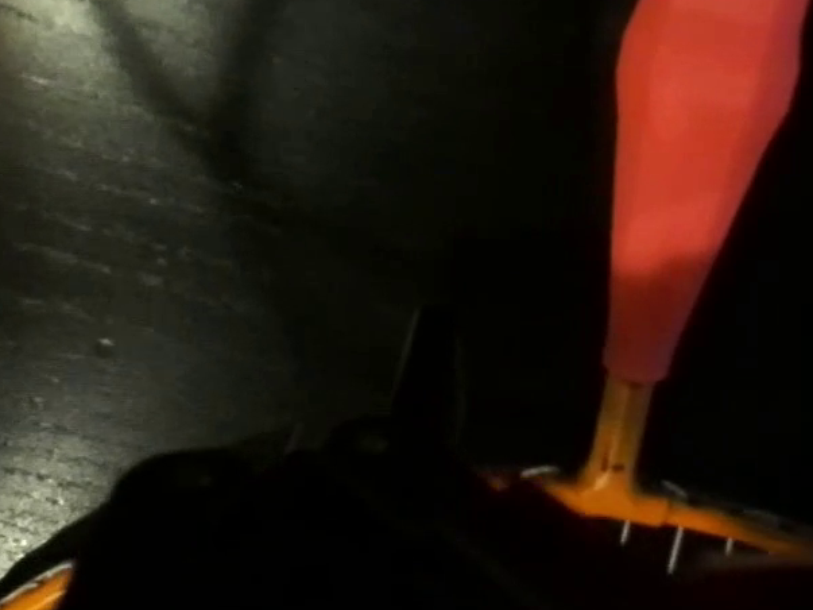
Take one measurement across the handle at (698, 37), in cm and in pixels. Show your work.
Physical span ≈ 2.7 cm
Opposite edges: (628, 21), (800, 62)
Span in the image = √((800 - 628)² + (62 - 21)²) = 177 px
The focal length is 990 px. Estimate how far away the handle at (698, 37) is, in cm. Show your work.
Distance from the camera = focal length · physical span / span in the image = 990 · 2.7 / 177 = 15.1 cm
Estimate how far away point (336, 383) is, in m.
0.186
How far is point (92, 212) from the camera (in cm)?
17.4
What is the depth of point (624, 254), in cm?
16.2
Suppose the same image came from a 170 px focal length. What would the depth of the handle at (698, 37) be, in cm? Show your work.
Distance from the camera = focal length · physical span / span in the image = 170 · 2.7 / 177 = 2.6 cm
